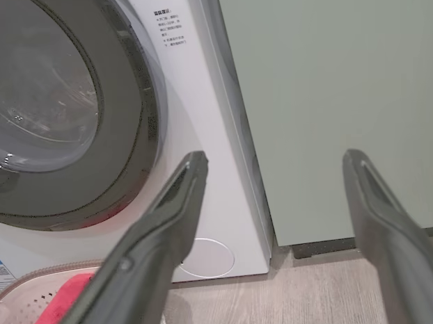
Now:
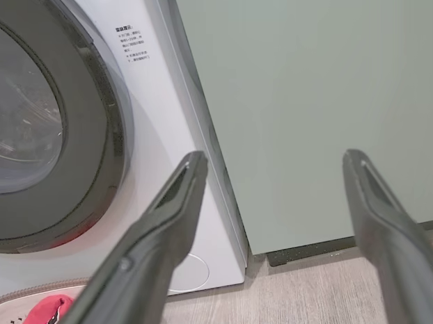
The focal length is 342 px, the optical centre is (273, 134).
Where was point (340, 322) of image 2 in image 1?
[365, 320]
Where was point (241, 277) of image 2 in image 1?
[265, 267]
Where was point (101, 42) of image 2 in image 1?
[139, 25]
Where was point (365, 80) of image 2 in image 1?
[407, 73]
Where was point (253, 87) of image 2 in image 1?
[289, 77]
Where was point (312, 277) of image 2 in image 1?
[337, 272]
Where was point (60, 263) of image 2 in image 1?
[90, 242]
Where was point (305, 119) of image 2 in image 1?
[341, 112]
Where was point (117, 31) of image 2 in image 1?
[155, 15]
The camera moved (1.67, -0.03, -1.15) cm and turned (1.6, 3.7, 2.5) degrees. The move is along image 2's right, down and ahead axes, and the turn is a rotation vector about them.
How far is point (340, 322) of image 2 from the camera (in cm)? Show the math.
Same point in image 1: (365, 320)
Lens distortion: small
Corrected for the turn = (365, 320) rotated by (-1.6, -3.7, -2.5) degrees = (351, 326)
Shift in x = 351 - 340 = 11 px
Pixels from centre = 351 - 273 = 78 px
Depth = (focal length · move right - pixels from centre · move ahead) / shift = (342 · 1.67 - 78 · (-1.15)) / 11 = (571.14 - (-89.7)) / 11 = 660.84 / 11 = 60.1 cm
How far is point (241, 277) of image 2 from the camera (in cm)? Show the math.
Same point in image 1: (265, 267)
Lens distortion: small
Corrected for the turn = (265, 267) rotated by (-1.6, -3.7, -2.5) degrees = (249, 279)
Shift in x = 249 - 241 = 8 px, too small to triangulate
Depth ≈ 67.6 cm
